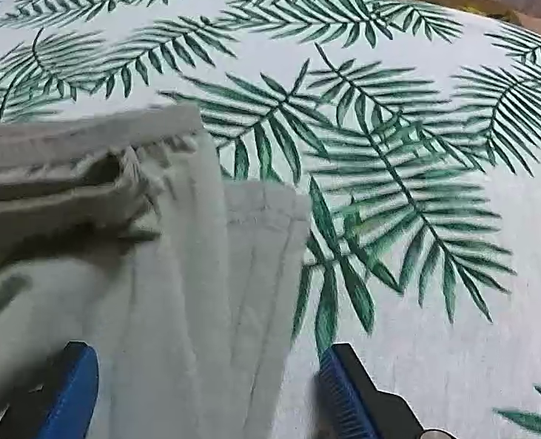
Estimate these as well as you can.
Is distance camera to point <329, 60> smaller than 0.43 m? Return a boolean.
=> True
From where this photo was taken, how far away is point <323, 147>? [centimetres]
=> Estimated at 20.0 cm.
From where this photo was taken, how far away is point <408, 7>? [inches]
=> Maybe 12.5 in.
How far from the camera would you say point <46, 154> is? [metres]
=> It's 0.149 m away.
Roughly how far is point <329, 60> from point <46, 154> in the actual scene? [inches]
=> Close to 6.7 in.
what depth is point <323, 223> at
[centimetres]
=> Roughly 17.1 cm.
